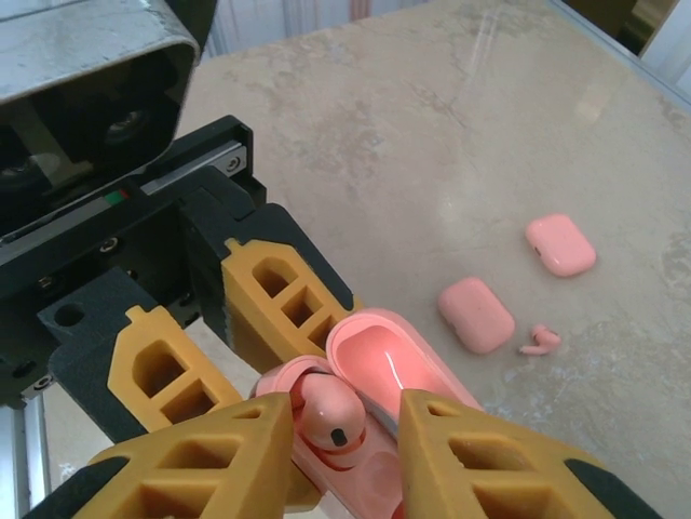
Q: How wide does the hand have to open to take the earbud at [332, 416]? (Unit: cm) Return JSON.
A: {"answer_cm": 1.5}
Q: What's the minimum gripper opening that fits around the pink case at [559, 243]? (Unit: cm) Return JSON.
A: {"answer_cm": 4.4}
